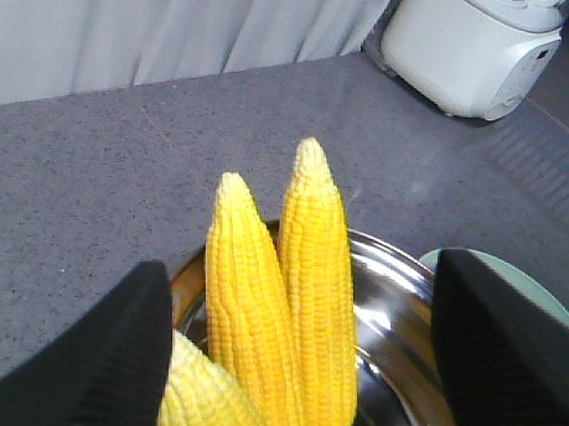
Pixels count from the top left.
<question>In the direction the gripper is pointing, how far off is the corn seen at (248, 321) in cm? Format: JSON</question>
<answer>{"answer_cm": 17.6}</answer>
<question>Tell me whether the corn seen at (248, 321) is left or right of the end effector. Format: JSON</question>
<answer>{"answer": "left"}</answer>
